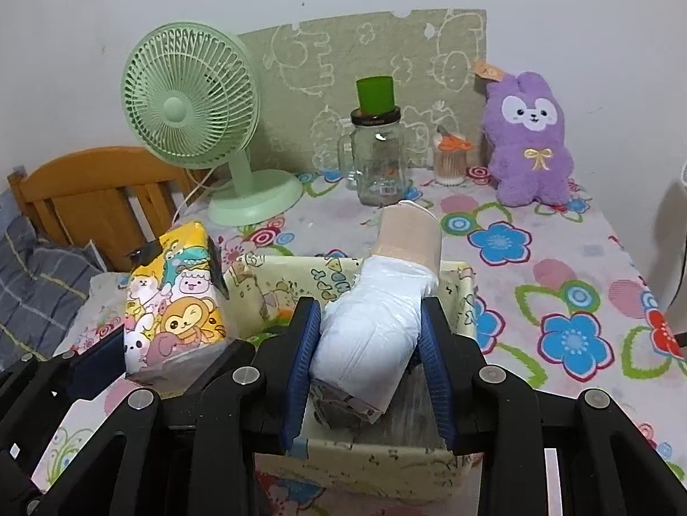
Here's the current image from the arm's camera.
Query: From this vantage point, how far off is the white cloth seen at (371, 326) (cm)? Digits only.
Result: 10.7
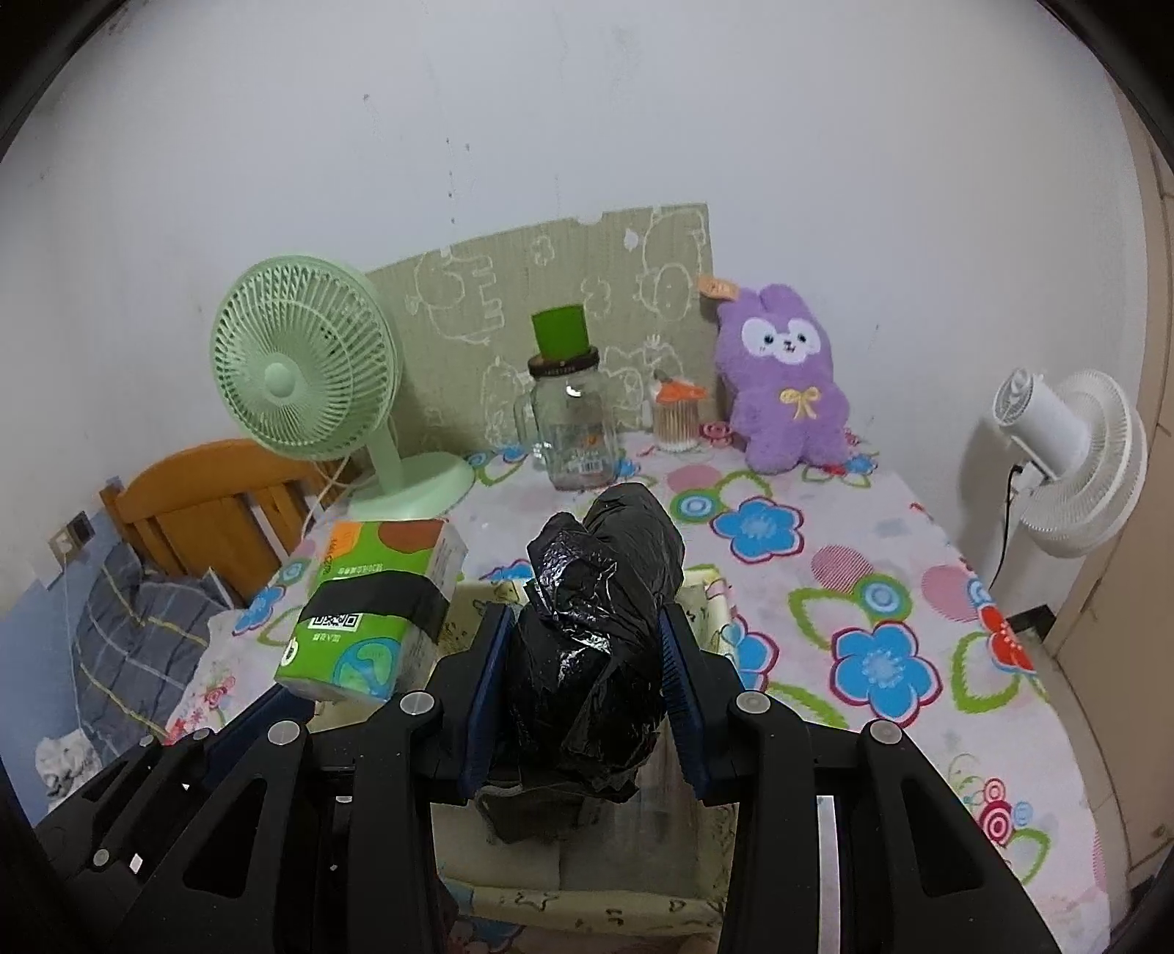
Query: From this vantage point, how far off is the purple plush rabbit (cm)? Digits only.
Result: 42.4
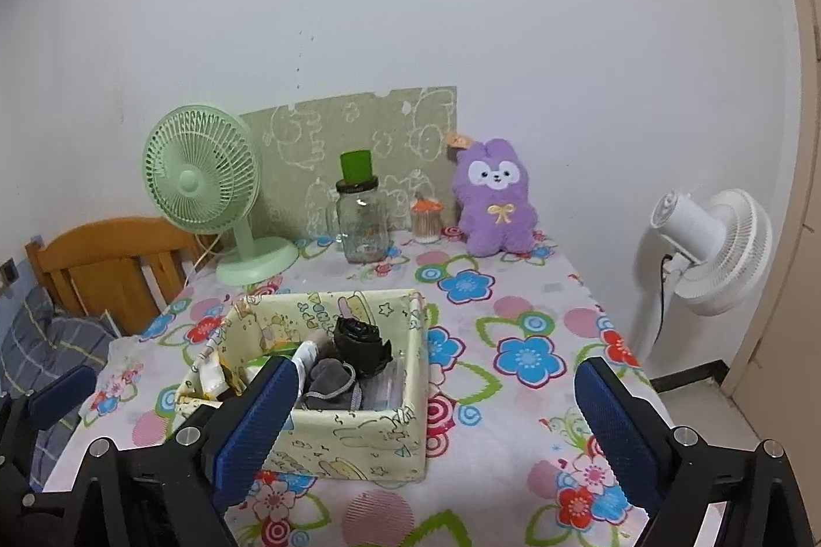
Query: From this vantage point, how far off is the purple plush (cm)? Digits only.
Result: 60.0
